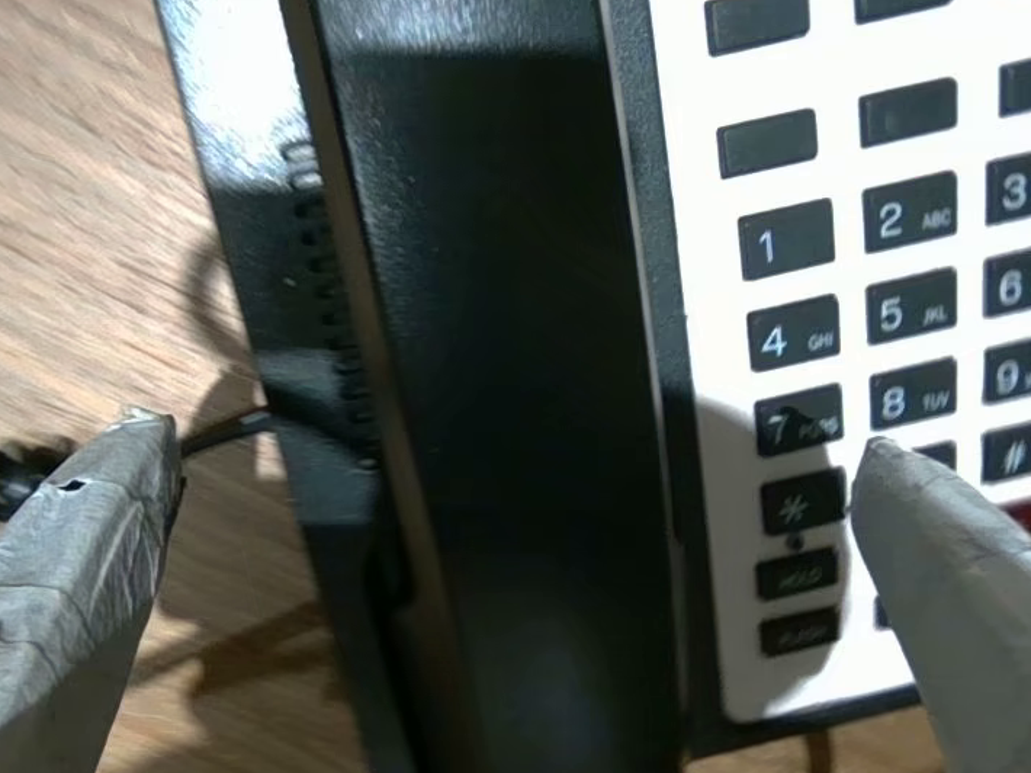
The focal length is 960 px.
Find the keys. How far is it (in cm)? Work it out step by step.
Location: (901, 307)
Edge pixels: (866, 316), (956, 296)
Size in the image = sqrt((956 - 866)**2 + (316 - 296)**2) = 92 px
Actual size ~ 1.6 cm
Distance from the camera = focal length * actual size / size in the image = 960 * 1.6 / 92 = 16.7 cm
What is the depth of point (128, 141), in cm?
18.7
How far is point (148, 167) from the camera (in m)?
0.189
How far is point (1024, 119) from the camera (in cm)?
15.9
